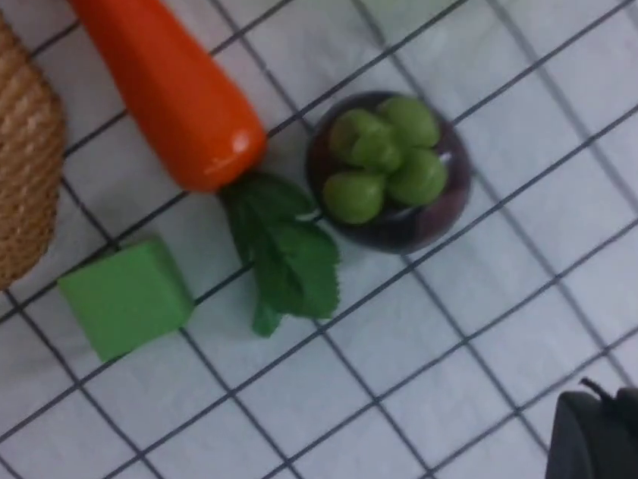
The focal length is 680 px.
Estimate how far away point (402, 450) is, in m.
0.300
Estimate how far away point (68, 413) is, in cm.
29.1
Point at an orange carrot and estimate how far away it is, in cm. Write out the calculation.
Position in the image: (189, 107)
Endpoints: (124, 100), (202, 48)
Apparent size = sqrt((202 - 124)^2 + (100 - 48)^2) = 94 px
Actual size ≈ 3.6 cm
Depth = focal length * actual size / apparent size = 680 * 3.6 / 94 = 26.0 cm
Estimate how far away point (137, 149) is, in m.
0.284
